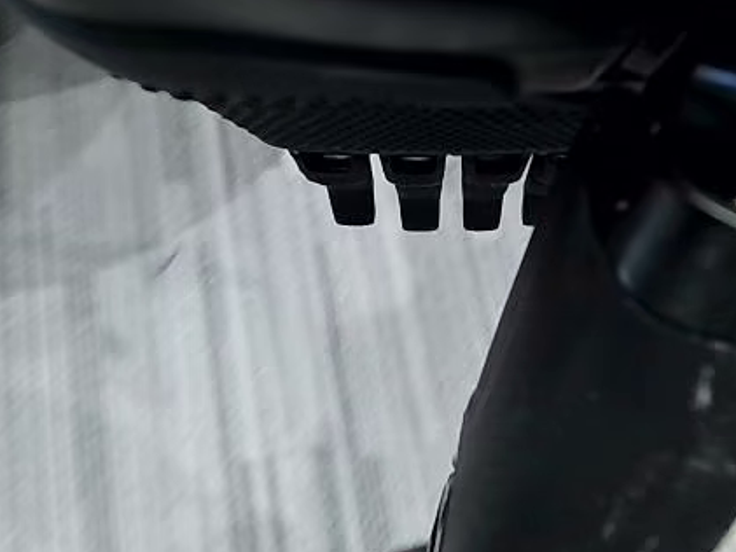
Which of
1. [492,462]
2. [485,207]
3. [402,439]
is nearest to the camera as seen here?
[492,462]

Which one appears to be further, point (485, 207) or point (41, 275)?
point (41, 275)

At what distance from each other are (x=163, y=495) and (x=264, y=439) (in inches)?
4.38

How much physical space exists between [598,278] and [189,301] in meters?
0.646

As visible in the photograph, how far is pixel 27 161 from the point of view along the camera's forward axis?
695 mm

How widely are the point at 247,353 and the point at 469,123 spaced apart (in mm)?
593

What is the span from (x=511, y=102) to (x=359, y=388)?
582 mm

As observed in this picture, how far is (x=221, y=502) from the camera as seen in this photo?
591 mm

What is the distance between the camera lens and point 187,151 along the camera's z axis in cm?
70.8

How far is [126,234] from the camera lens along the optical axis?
26.55 inches

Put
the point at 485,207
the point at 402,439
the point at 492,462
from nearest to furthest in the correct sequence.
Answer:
the point at 492,462
the point at 485,207
the point at 402,439

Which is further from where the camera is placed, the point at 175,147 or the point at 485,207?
the point at 175,147

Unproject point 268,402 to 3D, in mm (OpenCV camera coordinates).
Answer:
(-108, 144, 620)

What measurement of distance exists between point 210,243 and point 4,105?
0.293 metres

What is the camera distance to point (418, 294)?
0.654 meters

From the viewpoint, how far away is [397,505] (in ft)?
1.909

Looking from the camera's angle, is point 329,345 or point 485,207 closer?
point 485,207

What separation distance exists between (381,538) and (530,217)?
1.671 feet

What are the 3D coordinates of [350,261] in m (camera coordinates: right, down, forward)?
(-0.019, -0.017, 0.667)

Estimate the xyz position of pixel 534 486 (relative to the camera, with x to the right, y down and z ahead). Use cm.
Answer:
(1.9, 2.5, 5.9)

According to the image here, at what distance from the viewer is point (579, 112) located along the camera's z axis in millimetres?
62

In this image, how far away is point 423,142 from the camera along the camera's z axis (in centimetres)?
8.3

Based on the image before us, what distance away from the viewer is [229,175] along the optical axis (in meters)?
0.700
